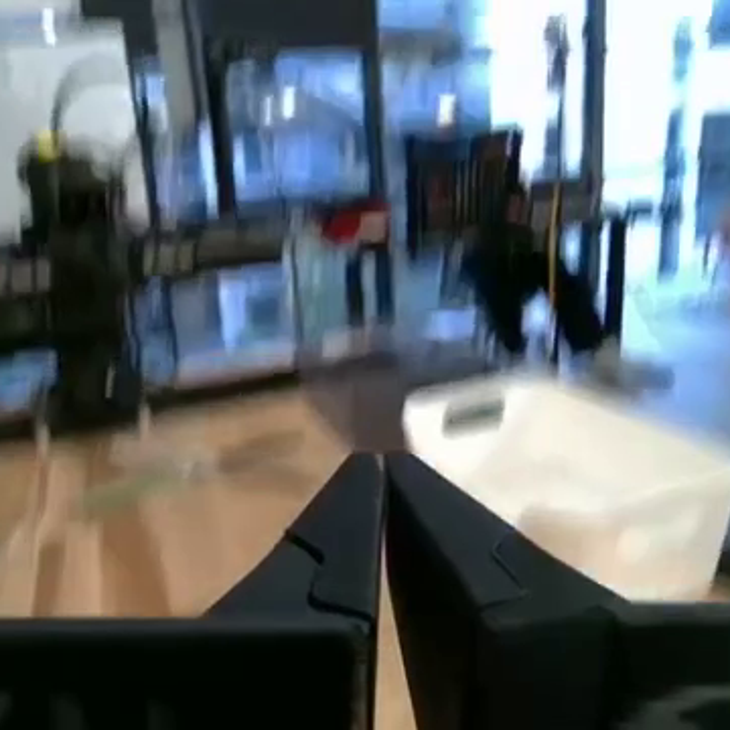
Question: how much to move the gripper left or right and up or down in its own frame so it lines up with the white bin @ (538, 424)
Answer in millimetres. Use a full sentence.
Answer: To line the gripper up with the white bin @ (538, 424) in its own frame, it should move 163mm to the right and 173mm down.

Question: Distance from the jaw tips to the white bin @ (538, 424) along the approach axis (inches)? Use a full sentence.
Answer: The remaining forward travel before the fingers are even with the white bin @ (538, 424) is 15.0in.

